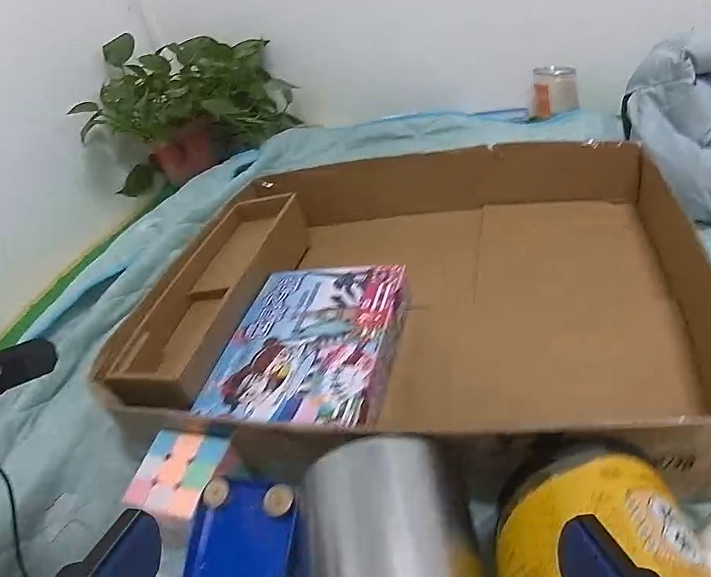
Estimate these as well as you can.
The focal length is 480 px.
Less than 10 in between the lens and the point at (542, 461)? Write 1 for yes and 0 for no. 1
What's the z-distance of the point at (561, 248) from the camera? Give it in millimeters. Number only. 435
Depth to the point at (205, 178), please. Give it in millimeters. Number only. 893
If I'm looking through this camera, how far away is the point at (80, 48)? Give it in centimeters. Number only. 87.0
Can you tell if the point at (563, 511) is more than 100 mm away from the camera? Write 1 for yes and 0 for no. 1
